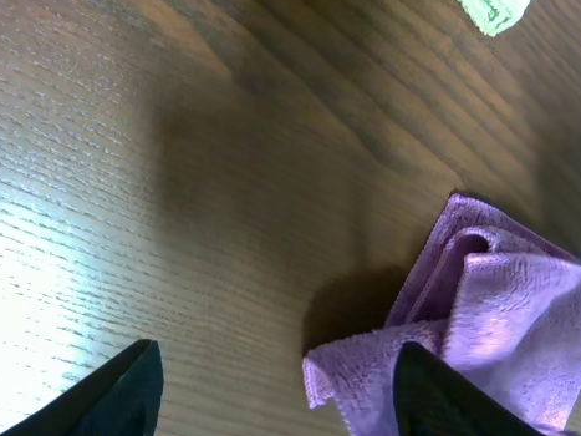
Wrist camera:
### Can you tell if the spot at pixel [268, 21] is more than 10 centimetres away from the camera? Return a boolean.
true

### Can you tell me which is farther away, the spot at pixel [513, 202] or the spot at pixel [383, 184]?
the spot at pixel [513, 202]

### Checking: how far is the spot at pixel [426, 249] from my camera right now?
21.7 centimetres

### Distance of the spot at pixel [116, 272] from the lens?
16.3 centimetres

